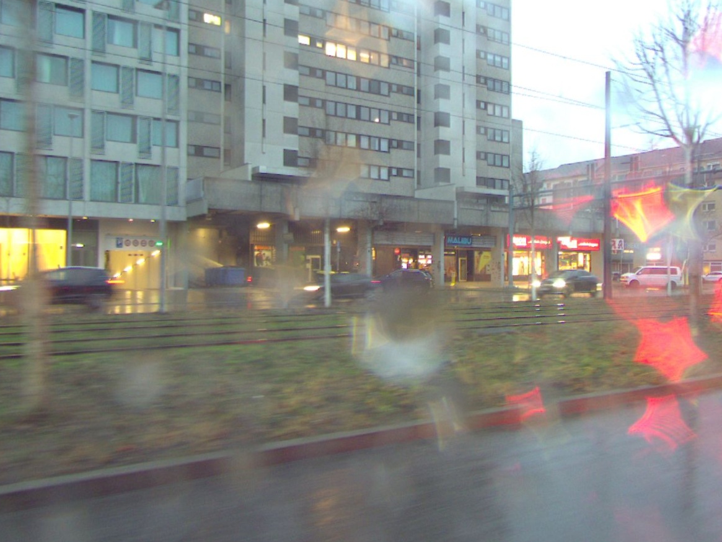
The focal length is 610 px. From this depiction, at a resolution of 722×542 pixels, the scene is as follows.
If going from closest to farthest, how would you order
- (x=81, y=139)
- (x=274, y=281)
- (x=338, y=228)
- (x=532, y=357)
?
(x=532, y=357) < (x=81, y=139) < (x=274, y=281) < (x=338, y=228)

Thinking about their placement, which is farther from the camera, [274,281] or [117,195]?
[274,281]

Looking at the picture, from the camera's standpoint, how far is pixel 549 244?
59473 millimetres

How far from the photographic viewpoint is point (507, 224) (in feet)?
156

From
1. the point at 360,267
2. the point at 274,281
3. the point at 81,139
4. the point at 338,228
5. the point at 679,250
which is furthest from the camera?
the point at 338,228

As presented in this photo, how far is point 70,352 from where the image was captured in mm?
7895

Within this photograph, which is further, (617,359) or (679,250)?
(679,250)

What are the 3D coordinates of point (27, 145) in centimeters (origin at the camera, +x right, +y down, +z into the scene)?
(-1860, -674, 3229)

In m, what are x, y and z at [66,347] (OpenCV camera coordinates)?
(-4.19, 1.05, 8.35)

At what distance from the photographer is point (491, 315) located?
48.8 feet

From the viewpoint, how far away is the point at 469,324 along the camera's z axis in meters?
12.6

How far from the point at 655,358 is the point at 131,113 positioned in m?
34.3

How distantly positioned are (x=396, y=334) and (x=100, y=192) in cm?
2959

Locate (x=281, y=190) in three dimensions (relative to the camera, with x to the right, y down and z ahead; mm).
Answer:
(-5191, -5020, 38978)

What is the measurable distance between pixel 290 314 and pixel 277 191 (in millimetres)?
24692

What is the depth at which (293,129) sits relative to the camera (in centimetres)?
5299

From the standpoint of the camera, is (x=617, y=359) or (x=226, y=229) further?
(x=226, y=229)

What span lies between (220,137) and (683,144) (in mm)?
45652

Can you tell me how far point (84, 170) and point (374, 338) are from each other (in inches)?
1171

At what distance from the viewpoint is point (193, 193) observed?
36.1 metres

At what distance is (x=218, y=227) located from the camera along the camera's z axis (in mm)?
51410

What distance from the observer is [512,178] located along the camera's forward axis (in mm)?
25881

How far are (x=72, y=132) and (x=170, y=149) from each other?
585 cm
